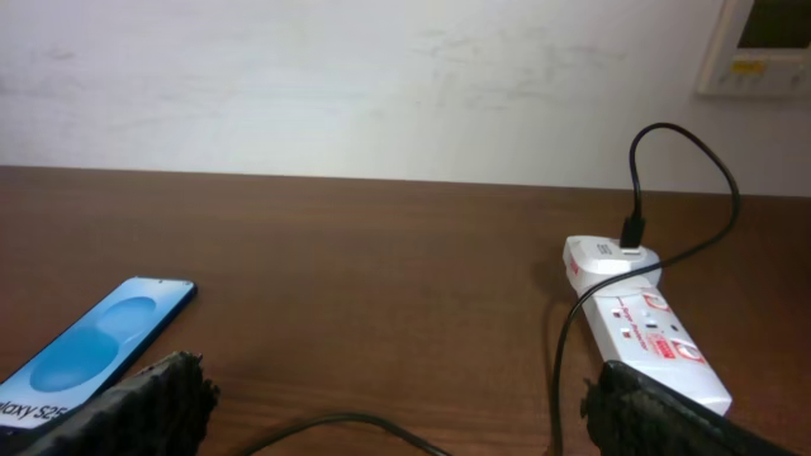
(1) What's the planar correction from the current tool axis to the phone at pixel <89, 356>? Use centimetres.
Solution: To line the gripper up with the phone at pixel <89, 356> in its own frame, it should move 23.8 centimetres left and 14.7 centimetres down.
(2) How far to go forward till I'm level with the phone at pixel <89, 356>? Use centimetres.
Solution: Close to 16.7 centimetres.
